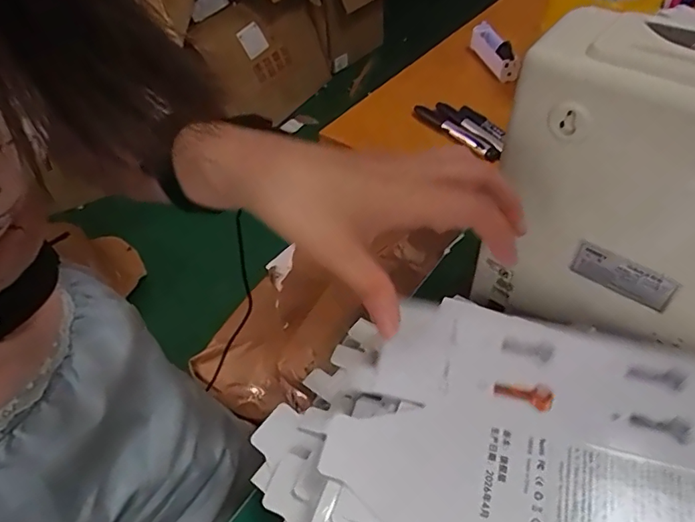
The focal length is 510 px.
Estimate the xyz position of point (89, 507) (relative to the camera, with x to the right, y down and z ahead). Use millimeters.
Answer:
(-178, 170, 355)

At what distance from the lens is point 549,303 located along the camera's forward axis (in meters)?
0.364

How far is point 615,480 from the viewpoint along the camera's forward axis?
0.256 m

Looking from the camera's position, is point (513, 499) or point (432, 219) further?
point (513, 499)

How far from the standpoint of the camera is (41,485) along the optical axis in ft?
1.036

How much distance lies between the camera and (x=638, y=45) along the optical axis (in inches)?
9.74

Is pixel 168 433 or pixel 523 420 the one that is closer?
pixel 523 420

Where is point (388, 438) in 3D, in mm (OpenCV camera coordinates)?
(23, 100, 287)

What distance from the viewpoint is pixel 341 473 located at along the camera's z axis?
27.6 cm

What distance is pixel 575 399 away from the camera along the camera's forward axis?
0.925 ft

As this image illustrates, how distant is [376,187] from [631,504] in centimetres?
20.1

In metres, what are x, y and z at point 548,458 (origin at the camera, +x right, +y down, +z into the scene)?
(0.106, 0.104, 0.267)

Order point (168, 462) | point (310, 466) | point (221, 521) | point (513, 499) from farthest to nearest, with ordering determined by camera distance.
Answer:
point (221, 521) > point (168, 462) > point (310, 466) > point (513, 499)

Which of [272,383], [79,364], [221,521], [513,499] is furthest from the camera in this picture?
[272,383]

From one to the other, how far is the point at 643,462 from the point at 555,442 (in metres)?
0.044

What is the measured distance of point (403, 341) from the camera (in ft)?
1.065

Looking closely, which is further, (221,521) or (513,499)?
(221,521)

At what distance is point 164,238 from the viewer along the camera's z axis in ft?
4.033

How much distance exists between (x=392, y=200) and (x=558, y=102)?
0.379 feet

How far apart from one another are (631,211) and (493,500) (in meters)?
0.208

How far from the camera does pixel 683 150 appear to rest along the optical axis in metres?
0.254

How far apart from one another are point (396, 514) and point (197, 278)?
1044mm

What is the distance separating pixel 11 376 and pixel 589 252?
360mm
